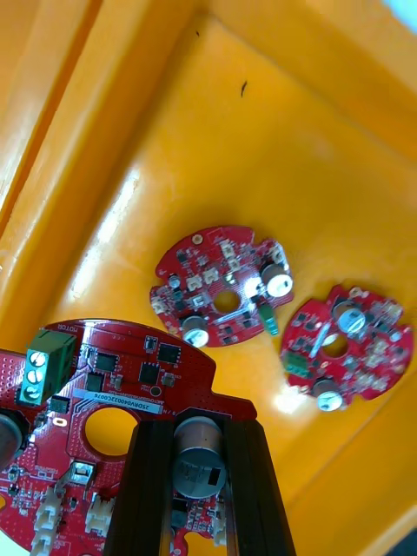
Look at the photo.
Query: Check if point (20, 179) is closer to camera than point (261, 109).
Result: Yep
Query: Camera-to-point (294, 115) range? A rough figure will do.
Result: 20 cm
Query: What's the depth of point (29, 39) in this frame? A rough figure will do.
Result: 13 cm
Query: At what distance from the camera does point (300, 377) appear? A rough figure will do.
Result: 25 cm
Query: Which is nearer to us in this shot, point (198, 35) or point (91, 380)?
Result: Point (91, 380)
